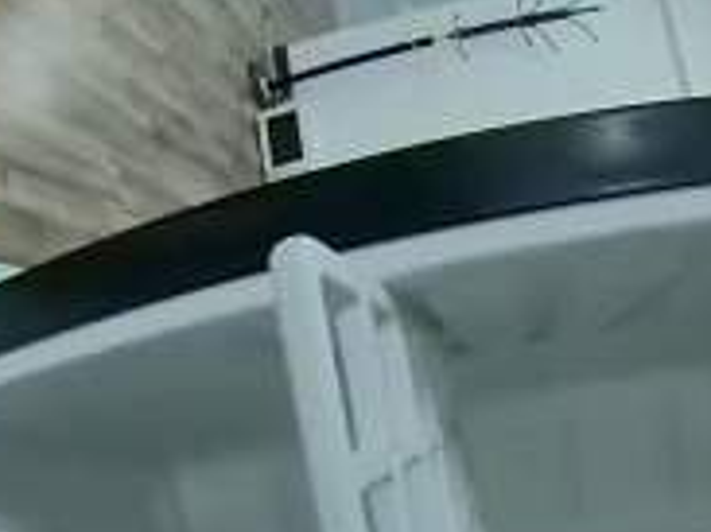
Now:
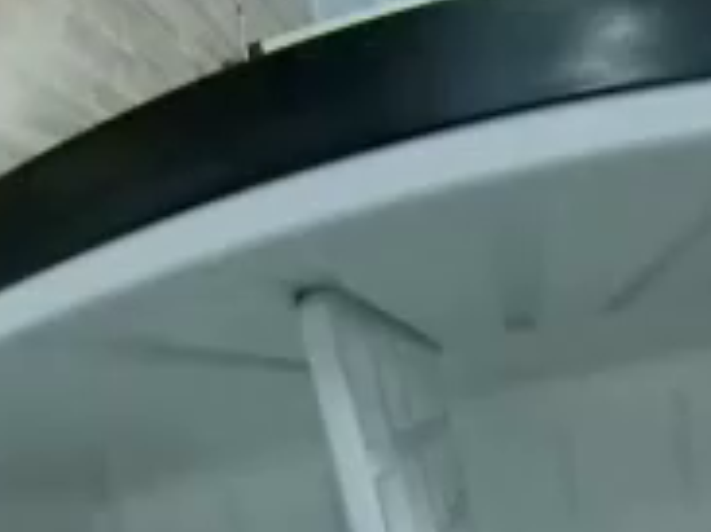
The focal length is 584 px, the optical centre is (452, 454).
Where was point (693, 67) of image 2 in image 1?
[669, 179]
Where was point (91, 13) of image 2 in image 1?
[124, 12]
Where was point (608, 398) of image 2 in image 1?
[611, 401]
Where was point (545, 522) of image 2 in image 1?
[552, 510]
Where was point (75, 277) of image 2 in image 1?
[252, 289]
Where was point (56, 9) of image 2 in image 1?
[90, 7]
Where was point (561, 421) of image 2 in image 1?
[570, 419]
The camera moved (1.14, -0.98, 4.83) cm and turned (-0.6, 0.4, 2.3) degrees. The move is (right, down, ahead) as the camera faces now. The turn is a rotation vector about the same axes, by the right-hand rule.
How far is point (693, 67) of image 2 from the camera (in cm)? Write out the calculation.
In image 1: (669, 179)
Lens distortion: too large to triangulate
Depth ~ 7.2 cm
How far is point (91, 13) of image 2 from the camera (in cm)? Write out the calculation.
In image 1: (124, 12)
Lens distortion: too large to triangulate
Depth ~ 152.3 cm
